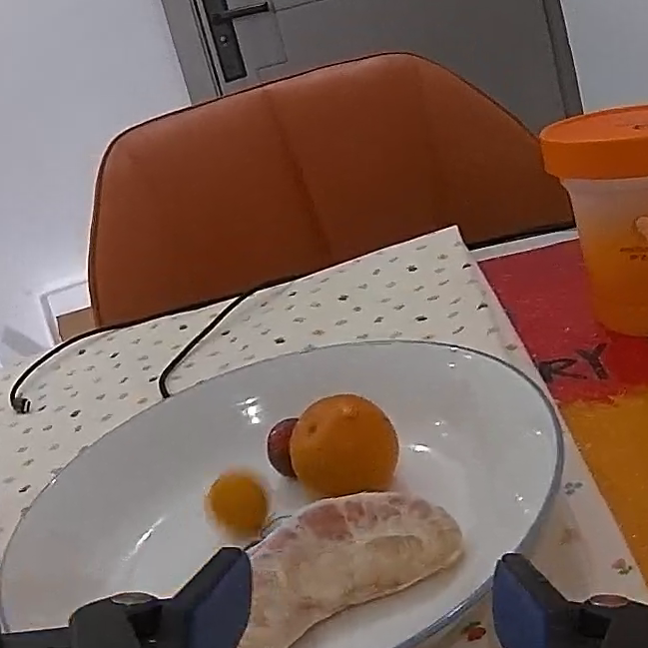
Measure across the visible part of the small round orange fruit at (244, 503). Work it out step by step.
True span ~ 2.4 cm
Edges: (207, 503), (268, 503)
Apparent span = 268 - 207 = 61 px
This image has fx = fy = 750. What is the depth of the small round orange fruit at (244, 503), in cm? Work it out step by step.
Depth = focal length * true span / apparent span = 750 * 2.4 / 61 = 29.5 cm
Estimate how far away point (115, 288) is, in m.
0.622
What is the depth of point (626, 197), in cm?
33.3
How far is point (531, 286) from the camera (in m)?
0.466
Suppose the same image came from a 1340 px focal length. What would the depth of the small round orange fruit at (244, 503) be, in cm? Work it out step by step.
Depth = focal length * true span / apparent span = 1340 * 2.4 / 61 = 52.7 cm
